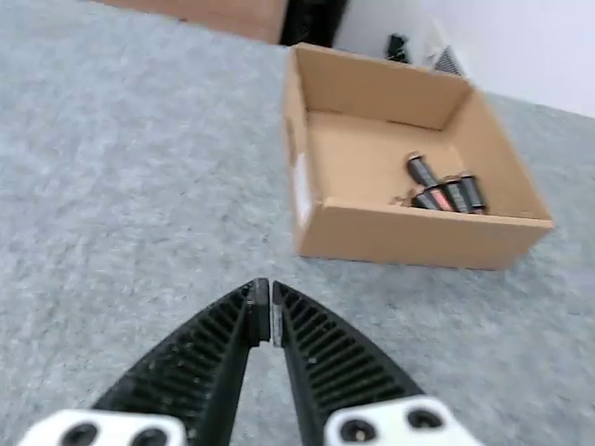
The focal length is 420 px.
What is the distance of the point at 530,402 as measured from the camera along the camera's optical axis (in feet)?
0.90

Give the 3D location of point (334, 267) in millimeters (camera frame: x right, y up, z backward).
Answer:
(35, -38, -310)

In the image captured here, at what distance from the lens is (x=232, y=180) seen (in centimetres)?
34.1

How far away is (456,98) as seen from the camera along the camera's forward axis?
426 millimetres

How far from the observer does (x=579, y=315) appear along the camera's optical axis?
322 millimetres

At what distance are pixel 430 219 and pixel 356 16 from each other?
51.60 inches

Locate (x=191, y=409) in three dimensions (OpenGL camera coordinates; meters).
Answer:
(-0.018, -0.037, -0.082)

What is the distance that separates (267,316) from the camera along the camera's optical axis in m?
0.12

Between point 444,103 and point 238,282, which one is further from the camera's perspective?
point 444,103

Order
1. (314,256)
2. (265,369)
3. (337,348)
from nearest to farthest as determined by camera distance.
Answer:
(337,348)
(265,369)
(314,256)

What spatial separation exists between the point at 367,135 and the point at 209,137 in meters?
0.15

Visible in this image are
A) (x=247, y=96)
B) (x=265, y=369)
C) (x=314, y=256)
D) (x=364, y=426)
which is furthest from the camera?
(x=247, y=96)

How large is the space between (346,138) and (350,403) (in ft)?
1.11

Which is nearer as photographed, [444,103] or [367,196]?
[367,196]

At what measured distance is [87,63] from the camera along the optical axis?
0.41 meters

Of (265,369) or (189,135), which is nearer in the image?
(265,369)

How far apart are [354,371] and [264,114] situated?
1.086 feet

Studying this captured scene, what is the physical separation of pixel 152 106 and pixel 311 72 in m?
0.15

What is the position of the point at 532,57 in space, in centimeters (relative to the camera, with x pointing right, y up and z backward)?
(48.3, 31.3, -83.1)

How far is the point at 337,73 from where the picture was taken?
40.0 centimetres

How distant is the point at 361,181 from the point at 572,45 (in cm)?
64.1

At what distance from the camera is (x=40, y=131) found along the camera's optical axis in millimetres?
348

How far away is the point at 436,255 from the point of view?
12.41 inches
